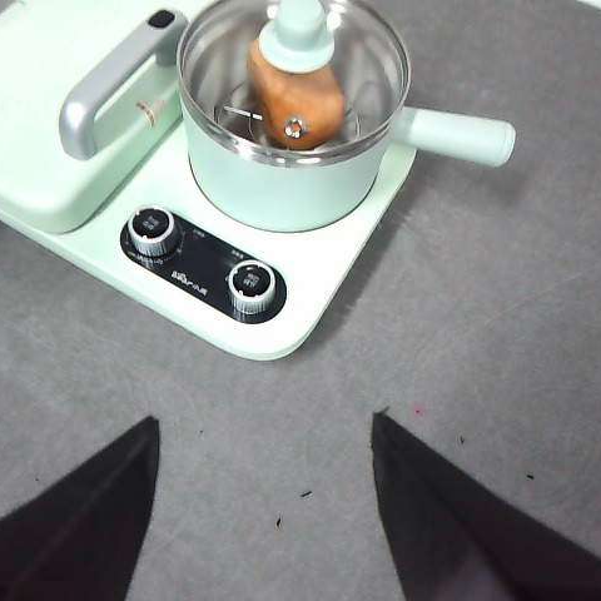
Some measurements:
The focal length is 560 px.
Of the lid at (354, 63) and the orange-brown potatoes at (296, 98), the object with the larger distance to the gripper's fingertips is the lid.
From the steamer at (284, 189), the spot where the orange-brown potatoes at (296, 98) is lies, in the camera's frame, 0.8 centimetres right, 6.2 centimetres up and 0.3 centimetres forward.
